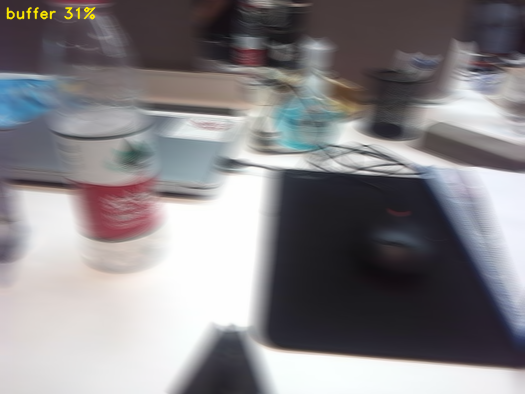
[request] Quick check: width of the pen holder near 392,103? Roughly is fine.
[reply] 8 centimetres
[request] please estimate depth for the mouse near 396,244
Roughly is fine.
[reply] 33 centimetres
